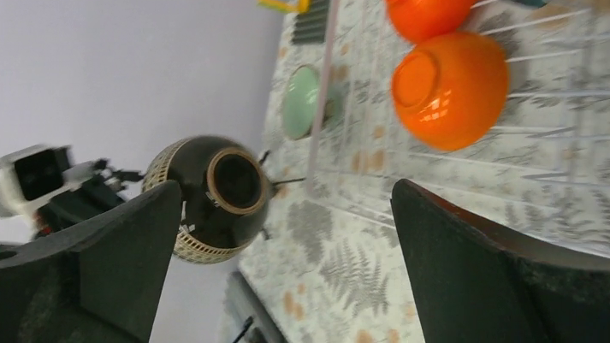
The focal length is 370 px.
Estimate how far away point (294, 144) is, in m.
0.718
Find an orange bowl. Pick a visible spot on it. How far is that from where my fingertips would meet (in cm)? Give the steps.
Where the fingertips would meet: pixel (286, 187), depth: about 14.9 cm
Orange bowl: pixel (449, 82), depth: about 31.3 cm
Ahead = object depth - fingertip depth = 31.3 - 14.9 = 16.4 cm
Right of the fingertips: about 13.8 cm
Down from the fingertips: about -6.9 cm
Distance = sqrt(ahead^2 + right^2 + down^2) = sqrt(16.4^2 + 13.8^2 + (-6.9)^2) = 22.5 cm
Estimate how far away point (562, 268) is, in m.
0.061
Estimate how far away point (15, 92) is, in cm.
69.9
